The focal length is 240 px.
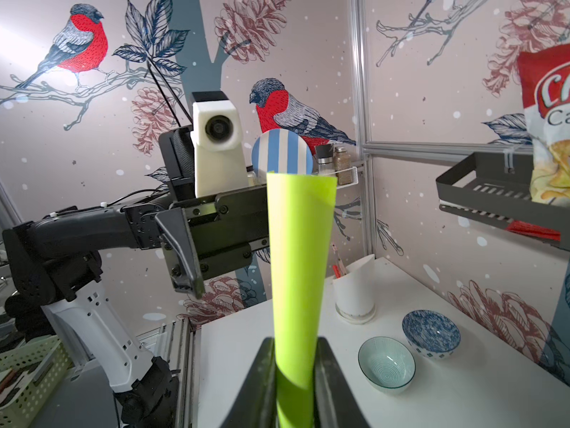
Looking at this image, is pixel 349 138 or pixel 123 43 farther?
pixel 349 138

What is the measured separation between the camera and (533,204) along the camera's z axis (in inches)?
12.43

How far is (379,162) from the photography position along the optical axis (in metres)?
0.835

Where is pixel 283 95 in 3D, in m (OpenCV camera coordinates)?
(-0.005, -0.350, 0.758)

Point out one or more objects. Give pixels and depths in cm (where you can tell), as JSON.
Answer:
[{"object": "blue patterned bowl", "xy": [430, 333], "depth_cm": 58.5}, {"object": "paper", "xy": [298, 260]}, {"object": "pale teal bowl", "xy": [387, 365], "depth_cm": 52.3}, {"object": "white cup", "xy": [355, 293], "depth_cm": 63.8}]

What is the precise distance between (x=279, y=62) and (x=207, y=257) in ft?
2.274

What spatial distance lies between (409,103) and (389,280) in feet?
1.718

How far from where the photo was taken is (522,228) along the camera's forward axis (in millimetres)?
341

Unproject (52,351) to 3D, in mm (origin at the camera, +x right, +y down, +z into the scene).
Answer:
(-627, 345, 671)

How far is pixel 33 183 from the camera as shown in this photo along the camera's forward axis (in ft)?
2.033

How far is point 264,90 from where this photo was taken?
0.738 m

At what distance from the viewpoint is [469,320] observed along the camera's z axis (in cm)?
61.5

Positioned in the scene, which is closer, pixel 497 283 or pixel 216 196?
pixel 216 196

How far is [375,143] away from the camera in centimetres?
80.9

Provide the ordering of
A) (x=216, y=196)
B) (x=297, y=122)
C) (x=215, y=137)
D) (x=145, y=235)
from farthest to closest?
(x=297, y=122), (x=145, y=235), (x=216, y=196), (x=215, y=137)

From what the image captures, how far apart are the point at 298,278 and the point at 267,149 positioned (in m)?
0.730

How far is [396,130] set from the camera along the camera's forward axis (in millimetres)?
729

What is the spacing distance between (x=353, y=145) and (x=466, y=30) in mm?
421
